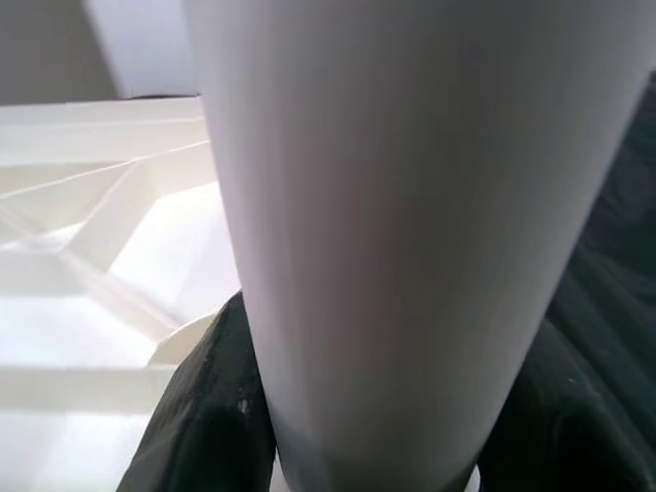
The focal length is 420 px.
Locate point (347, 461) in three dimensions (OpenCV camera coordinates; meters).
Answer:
(0.003, 0.031, 0.059)

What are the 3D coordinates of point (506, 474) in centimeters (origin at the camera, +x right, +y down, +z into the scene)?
(2.6, 3.3, 5.9)

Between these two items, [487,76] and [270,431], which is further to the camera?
[270,431]

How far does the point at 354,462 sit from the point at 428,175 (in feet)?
0.14

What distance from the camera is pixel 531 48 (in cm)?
4.0

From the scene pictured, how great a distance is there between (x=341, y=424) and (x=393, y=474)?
0.036ft

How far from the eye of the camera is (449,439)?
0.06m

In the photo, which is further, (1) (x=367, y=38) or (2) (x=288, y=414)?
(2) (x=288, y=414)

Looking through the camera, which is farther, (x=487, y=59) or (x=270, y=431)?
(x=270, y=431)

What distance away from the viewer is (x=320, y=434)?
0.06 meters

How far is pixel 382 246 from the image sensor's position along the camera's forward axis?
5.1cm

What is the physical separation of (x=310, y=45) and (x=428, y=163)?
0.02 meters

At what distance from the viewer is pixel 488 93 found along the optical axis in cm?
4.2

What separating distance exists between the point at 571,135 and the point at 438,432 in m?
0.04

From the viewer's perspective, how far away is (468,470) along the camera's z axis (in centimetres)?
6.3

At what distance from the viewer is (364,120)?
0.04 m

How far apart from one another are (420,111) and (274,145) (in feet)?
0.06

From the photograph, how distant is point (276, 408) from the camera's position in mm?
62

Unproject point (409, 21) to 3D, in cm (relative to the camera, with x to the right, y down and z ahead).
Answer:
(0.8, -2.1, 3.9)

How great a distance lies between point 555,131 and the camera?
4.5cm
